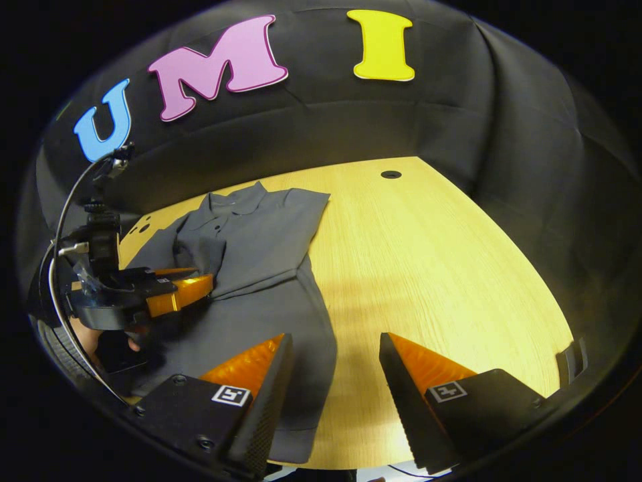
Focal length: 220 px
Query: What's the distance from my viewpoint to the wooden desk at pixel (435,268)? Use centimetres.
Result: 25.1
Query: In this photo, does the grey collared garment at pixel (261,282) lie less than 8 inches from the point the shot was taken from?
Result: No.
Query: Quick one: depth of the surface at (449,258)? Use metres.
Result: 0.258
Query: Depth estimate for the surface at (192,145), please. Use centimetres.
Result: 48.4
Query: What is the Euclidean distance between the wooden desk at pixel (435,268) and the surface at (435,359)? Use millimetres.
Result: 185
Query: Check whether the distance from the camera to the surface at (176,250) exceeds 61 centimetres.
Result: No.
